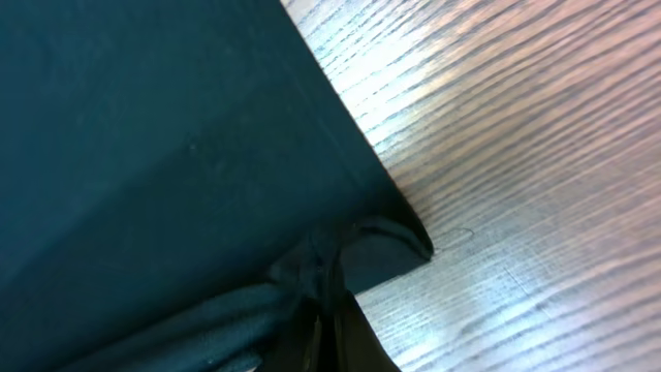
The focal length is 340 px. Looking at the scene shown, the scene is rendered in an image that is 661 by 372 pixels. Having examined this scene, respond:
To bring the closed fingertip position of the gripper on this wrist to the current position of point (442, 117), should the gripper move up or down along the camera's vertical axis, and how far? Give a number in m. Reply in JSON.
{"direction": "up", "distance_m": 0.072}

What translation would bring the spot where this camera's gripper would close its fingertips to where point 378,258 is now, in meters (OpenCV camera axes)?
(0.032, 0.011, 0.113)

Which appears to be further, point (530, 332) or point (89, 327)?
point (89, 327)

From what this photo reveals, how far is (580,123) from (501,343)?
0.442ft

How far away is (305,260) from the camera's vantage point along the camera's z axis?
0.22m

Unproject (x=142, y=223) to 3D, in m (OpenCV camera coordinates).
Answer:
(-0.134, 0.028, 0.241)

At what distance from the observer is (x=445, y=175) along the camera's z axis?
190mm

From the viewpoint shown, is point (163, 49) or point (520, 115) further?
point (163, 49)

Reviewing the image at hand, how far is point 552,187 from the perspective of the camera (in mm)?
179

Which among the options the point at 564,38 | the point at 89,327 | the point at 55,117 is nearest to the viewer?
the point at 564,38

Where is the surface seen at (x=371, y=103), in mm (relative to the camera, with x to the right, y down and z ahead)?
(25, -46, 190)

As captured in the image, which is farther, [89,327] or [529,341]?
[89,327]

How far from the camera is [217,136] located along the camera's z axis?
0.21m

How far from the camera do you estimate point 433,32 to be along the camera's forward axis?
0.576 ft

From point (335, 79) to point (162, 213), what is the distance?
152mm

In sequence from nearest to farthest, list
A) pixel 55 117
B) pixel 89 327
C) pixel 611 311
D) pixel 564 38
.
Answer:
pixel 564 38 → pixel 611 311 → pixel 55 117 → pixel 89 327

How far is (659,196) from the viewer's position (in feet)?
0.56

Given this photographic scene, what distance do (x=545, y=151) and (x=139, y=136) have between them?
24.9 cm

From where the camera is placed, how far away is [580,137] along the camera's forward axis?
172 millimetres

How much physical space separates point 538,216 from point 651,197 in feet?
0.17

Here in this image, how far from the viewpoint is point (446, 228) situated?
0.642ft

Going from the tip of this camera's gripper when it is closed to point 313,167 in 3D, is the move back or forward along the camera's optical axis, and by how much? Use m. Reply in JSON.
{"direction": "forward", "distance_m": 0.111}

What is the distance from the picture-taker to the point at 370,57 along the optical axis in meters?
0.18

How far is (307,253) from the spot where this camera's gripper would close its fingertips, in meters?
0.13

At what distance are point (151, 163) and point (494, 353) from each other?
0.836 ft

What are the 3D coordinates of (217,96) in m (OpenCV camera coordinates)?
(-0.069, -0.055, 0.208)

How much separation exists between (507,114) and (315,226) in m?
0.13
